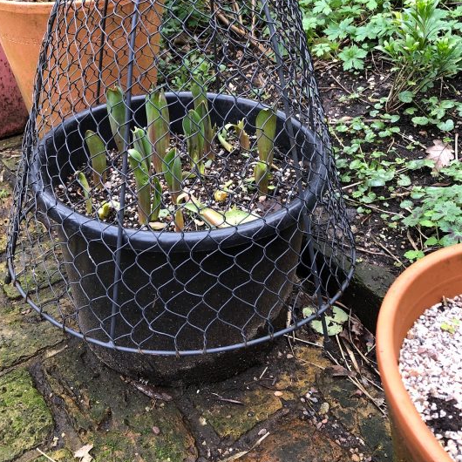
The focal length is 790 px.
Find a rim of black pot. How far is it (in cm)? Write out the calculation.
Position in the image: (175, 238)
Edges: (34, 204), (322, 191)
Size in the image = √((322 − 34)² + (204 − 191)²) = 288 px
Real size ≈ 34.6 cm
Depth = focal length × real size / size in the image = 790 × 34.6 / 288 = 94.9 cm
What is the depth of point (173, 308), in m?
0.987
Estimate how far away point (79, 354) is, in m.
1.121
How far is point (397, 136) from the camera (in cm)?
135.6
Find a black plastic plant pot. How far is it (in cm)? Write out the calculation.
Position in the image: (176, 271)
Edges: (37, 216), (288, 295)
Size in the image = √((288 − 37)² + (295 − 216)²) = 263 px
Real size ≈ 33.2 cm
Depth = focal length × real size / size in the image = 790 × 33.2 / 263 = 99.7 cm
